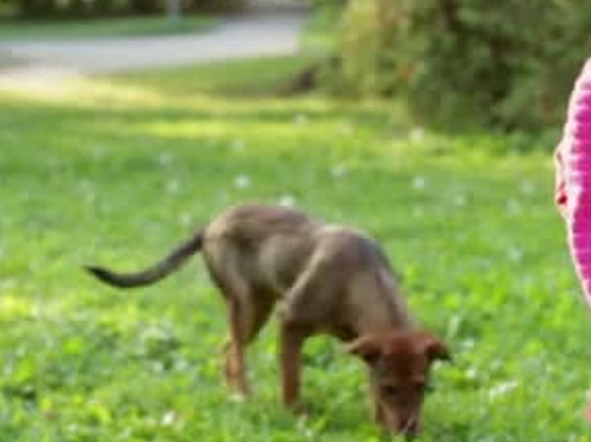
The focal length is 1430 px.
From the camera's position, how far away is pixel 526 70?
14.1 metres

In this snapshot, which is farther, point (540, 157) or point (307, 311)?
point (540, 157)

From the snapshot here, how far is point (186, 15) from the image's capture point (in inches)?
2607

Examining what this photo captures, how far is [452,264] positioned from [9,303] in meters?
2.55

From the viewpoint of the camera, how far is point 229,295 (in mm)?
6030

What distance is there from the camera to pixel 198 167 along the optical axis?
13.6 m

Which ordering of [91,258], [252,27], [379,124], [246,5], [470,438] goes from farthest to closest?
[246,5], [252,27], [379,124], [91,258], [470,438]

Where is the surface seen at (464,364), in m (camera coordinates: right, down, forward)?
(0.74, 0.63, 6.25)

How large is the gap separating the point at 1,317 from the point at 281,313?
244cm

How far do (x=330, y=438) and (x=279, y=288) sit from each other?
70 cm

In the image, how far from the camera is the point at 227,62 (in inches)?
1223

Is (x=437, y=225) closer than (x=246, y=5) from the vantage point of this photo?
Yes

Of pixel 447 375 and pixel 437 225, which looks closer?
pixel 447 375

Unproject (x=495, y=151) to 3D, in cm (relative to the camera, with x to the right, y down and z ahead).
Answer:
(188, -66, 1340)

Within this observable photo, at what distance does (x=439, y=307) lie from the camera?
7.29 meters

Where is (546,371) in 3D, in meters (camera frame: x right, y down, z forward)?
(1.07, 0.64, 6.09)

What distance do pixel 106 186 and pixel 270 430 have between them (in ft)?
24.8

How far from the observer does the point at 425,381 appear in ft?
17.2

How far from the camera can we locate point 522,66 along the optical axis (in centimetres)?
1413

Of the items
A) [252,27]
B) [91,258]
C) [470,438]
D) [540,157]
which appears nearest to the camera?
[470,438]

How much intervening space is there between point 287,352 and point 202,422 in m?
0.42

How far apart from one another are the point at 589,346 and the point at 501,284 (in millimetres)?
1240

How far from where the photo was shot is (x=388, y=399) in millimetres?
5258
